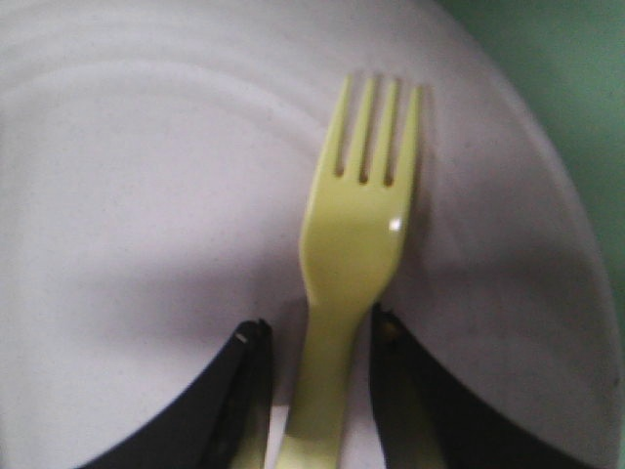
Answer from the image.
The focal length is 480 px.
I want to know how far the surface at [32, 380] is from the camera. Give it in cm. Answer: 14.3
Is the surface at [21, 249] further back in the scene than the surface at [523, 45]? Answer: Yes
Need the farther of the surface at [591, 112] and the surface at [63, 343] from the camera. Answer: surface at [63, 343]
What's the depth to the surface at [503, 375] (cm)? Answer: 12.5
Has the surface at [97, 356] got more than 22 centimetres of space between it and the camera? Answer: No
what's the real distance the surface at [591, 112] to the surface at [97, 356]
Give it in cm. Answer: 14.7
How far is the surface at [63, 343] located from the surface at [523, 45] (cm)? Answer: 14.7
